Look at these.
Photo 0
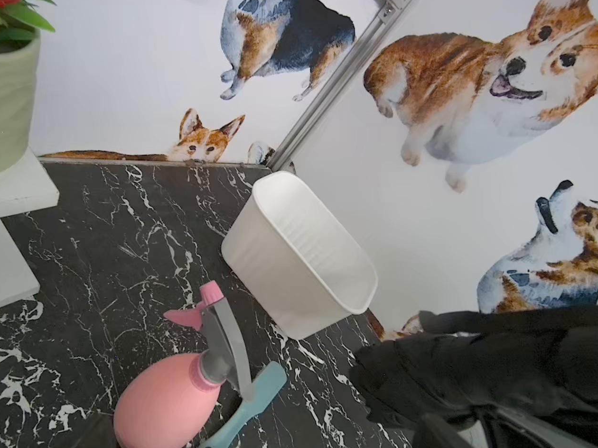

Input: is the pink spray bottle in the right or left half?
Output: left
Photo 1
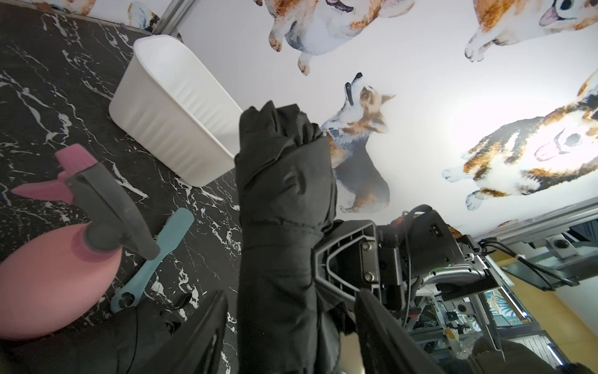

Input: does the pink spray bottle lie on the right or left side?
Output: left
